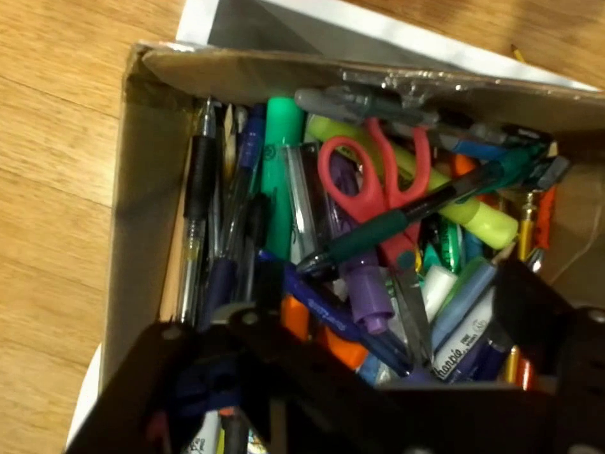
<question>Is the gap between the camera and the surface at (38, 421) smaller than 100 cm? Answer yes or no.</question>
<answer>Yes.</answer>
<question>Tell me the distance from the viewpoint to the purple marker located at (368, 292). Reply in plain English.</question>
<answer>22.1 cm from the camera.</answer>
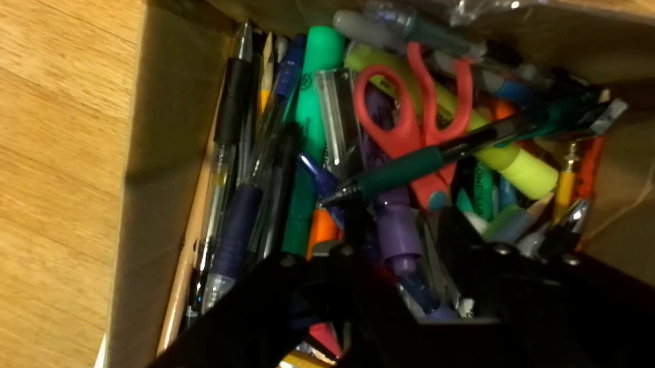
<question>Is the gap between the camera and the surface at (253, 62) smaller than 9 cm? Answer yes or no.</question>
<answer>No.</answer>
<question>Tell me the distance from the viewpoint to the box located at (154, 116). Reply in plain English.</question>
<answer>15.0 cm from the camera.</answer>
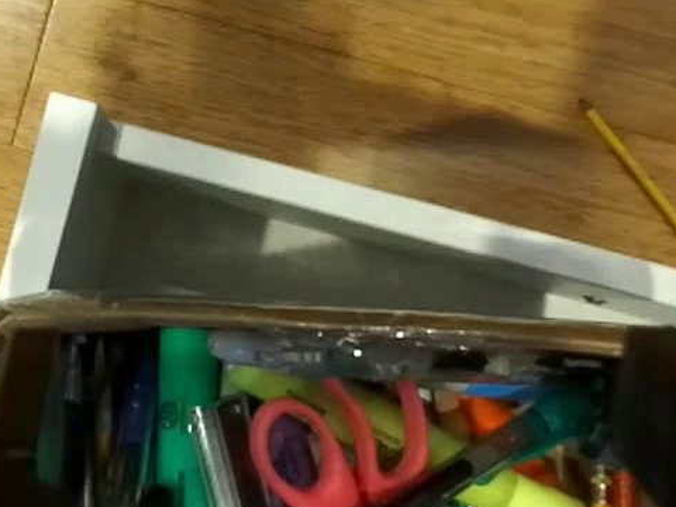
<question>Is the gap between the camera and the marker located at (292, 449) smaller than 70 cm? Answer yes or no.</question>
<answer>Yes.</answer>
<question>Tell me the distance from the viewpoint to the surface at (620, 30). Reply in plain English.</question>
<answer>82.9 cm from the camera.</answer>
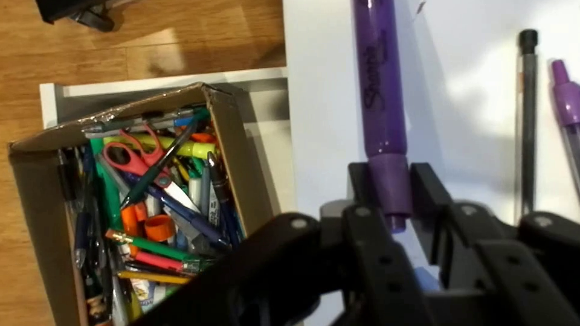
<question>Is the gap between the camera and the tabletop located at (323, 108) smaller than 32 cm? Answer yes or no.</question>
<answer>Yes.</answer>
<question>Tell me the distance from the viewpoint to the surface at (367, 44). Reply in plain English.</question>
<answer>17.4 cm from the camera.</answer>
